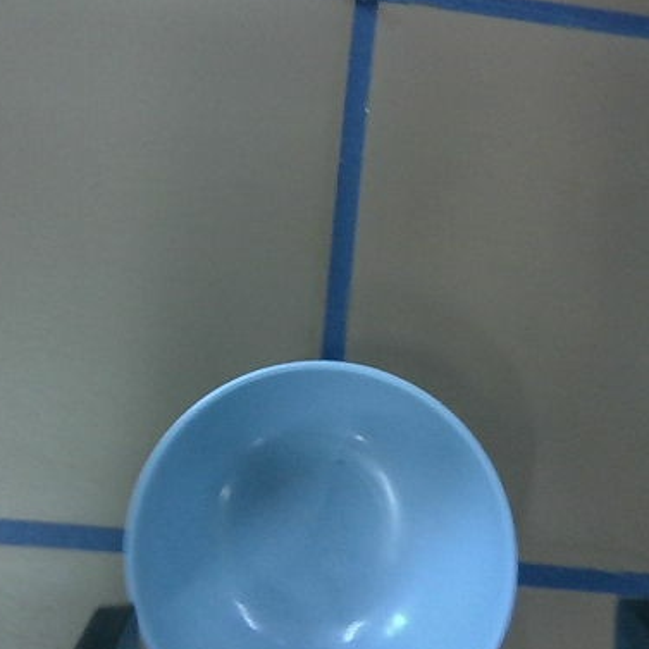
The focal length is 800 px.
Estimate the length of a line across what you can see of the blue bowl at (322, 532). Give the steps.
Physical span ≈ 13.6 cm
Edges: (126, 552), (515, 552)
Span in pixels = 515 - 126 = 389 px
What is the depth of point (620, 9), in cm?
34.2
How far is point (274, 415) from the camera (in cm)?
30.8
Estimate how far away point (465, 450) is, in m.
0.29
